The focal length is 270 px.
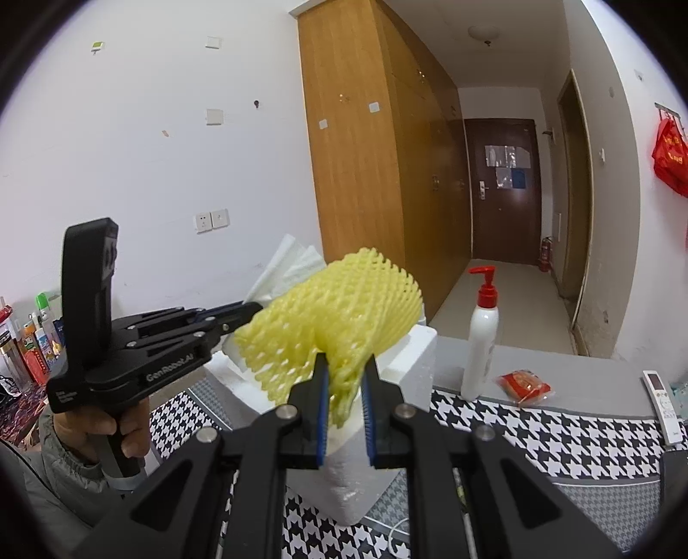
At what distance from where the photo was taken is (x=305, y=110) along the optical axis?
4.651 feet

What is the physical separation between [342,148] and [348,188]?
248 millimetres

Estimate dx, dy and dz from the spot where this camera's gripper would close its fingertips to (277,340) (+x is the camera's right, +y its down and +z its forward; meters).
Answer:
(-0.033, -0.014, -0.007)

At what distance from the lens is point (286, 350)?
4.74 inches

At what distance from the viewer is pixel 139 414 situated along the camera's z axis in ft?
0.417

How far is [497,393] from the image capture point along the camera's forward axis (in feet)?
1.129

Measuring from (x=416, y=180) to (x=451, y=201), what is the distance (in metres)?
1.058

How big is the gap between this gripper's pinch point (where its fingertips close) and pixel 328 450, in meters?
0.060

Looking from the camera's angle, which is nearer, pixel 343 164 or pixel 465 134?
pixel 343 164

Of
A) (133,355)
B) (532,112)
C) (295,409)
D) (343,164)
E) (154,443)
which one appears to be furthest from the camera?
(532,112)

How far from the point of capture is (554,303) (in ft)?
6.515

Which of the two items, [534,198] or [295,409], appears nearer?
[295,409]

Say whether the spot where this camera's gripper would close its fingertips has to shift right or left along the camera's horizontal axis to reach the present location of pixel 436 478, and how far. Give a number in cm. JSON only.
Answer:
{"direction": "right", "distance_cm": 2.1}

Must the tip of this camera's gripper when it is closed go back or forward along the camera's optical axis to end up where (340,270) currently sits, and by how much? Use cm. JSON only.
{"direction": "forward", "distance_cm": 2.4}

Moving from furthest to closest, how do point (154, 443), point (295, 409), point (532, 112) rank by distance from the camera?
point (532, 112) → point (154, 443) → point (295, 409)

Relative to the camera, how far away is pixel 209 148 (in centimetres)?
99.2

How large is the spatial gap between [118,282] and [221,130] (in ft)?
2.804

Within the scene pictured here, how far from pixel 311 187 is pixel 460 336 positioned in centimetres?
148.8

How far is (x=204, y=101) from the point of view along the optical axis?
0.888 meters

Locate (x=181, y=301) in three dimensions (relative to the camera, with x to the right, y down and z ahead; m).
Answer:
(-0.734, 0.040, 1.027)

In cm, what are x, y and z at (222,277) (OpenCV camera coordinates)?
(-59.4, -7.6, 119.4)

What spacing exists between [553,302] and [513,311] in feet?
1.908

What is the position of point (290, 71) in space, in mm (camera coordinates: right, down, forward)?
(-349, -1427, 1228)

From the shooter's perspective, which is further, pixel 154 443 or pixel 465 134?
pixel 465 134

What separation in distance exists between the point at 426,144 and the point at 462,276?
1.805 metres

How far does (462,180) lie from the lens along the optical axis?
109.00 inches

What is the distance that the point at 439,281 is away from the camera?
214.7 centimetres
